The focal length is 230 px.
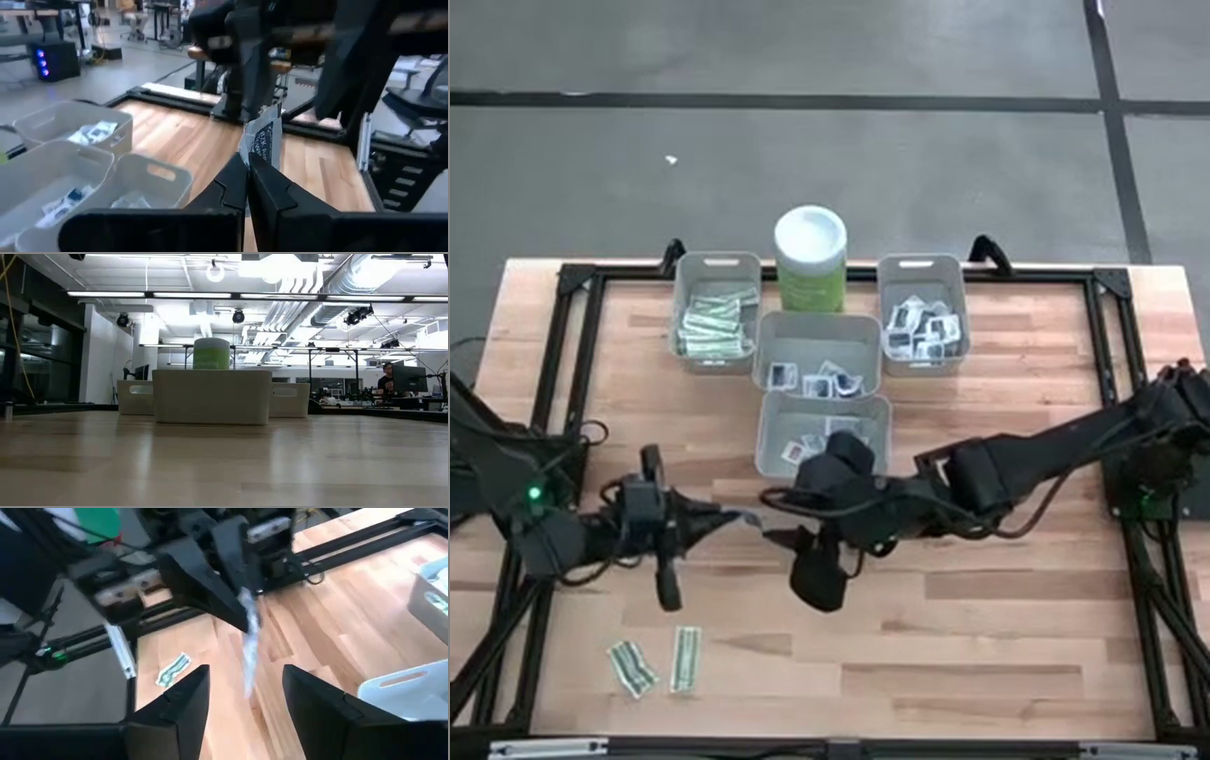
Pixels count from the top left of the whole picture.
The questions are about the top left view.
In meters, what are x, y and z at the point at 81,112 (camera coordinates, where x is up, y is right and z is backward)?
(0.038, -0.355, -0.552)

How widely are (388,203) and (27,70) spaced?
170.66 inches

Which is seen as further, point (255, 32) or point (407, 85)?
point (407, 85)

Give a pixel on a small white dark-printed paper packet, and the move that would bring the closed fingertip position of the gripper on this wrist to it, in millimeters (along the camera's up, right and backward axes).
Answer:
[260, 142], offset (11, 8, -8)

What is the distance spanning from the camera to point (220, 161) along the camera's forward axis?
0.537 m

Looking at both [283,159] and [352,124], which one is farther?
[352,124]

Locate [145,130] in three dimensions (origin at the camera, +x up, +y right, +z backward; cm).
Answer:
(-0.7, -22.1, -62.4)

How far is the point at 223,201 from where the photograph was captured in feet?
0.205

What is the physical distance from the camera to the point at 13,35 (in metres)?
2.868

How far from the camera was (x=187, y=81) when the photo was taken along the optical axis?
7.128ft

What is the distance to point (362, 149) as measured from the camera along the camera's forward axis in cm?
58.5

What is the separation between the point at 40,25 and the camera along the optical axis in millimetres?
3127

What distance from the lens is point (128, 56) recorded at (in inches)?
176.81

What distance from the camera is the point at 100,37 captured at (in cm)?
436.7

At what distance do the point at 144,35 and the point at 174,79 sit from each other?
232.5 cm

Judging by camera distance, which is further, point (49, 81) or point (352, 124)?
point (49, 81)

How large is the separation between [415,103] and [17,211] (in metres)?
2.657
